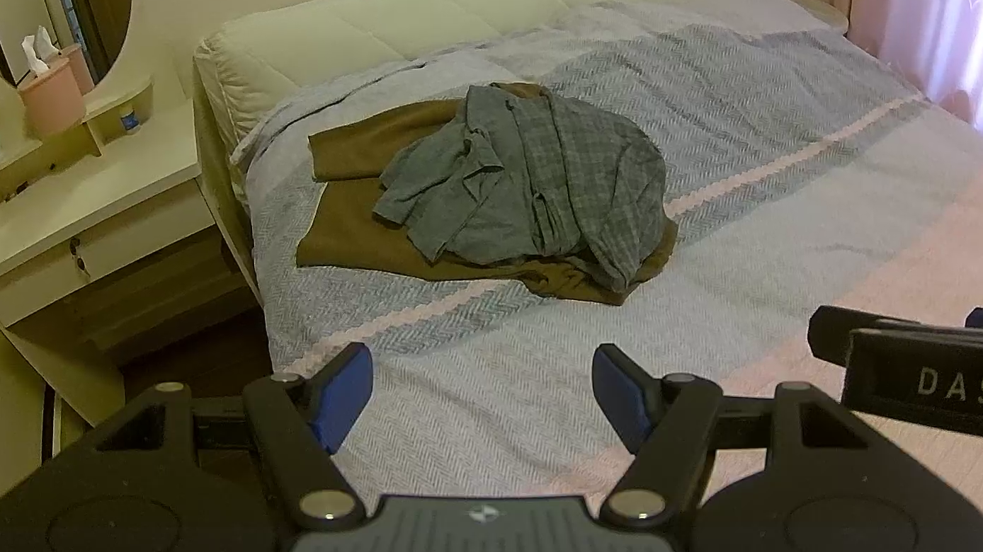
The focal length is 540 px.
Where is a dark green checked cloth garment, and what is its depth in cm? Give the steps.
Location: (549, 175)
Opposite edges: (392, 159), (661, 202)
Span in pixels = sqrt((661 - 392)^2 + (202 - 159)^2) = 272 px
Physical span: about 37.9 cm
Depth = focal length * physical span / span in pixels = 540 * 37.9 / 272 = 75.2 cm
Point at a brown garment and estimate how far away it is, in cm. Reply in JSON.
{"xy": [352, 156], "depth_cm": 77.7}
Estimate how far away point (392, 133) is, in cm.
78.5
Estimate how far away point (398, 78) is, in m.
0.898
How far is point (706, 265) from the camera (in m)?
0.703
